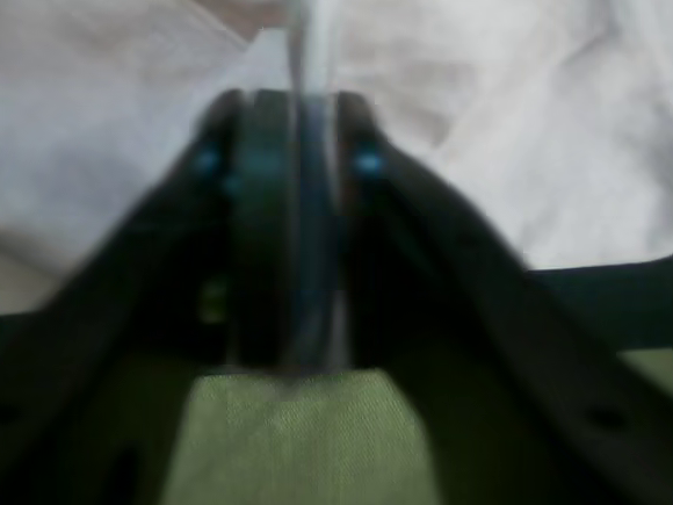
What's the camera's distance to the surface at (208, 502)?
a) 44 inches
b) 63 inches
a
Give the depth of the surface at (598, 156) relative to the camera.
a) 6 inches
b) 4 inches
a
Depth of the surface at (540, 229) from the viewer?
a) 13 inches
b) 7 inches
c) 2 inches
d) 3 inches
b
